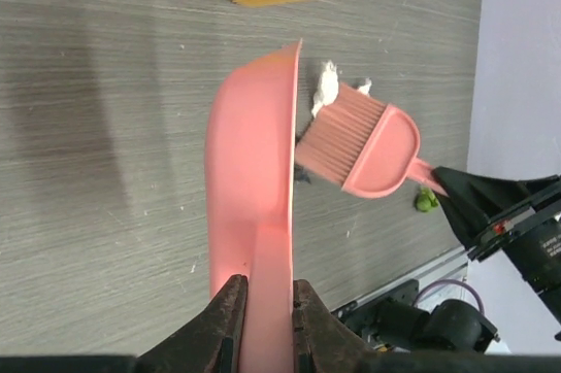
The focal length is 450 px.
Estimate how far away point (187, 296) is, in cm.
40.3
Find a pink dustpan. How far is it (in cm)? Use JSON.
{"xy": [250, 130], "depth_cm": 15.4}
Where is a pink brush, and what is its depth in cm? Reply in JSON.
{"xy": [356, 147], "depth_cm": 45.0}
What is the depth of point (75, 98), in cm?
30.5
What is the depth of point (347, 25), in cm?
49.1
